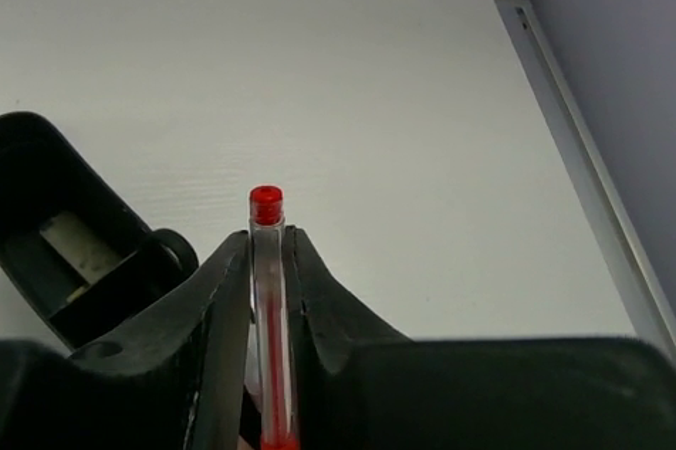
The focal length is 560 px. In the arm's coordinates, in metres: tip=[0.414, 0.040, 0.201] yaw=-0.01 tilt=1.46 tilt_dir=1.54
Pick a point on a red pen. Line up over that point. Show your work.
Red pen: at (266, 200)
Where the gripper would land: (267, 242)
Gap right in the image ≈ -0.003 m
Gap up in the image ≈ 0.004 m
Image right, in the arm's axes = (cos(yaw), sin(yaw)) = (cos(-0.01), sin(-0.01)) = (1.000, -0.010)
Image up, in the arm's axes = (-sin(yaw), cos(yaw)) = (0.010, 1.000)
Move = gap right × image right + gap up × image up = -0.003 × (1.000, -0.010) + 0.004 × (0.010, 1.000) = (-0.003, 0.004) m
Goal = tip + move = (0.414, 0.040) + (-0.003, 0.004) = (0.411, 0.044) m
Distance to move = √((-0.003)² + 0.004²) = 0.005 m
Lined up already (within 0.02 m)? 0.005 < 0.02, so yes
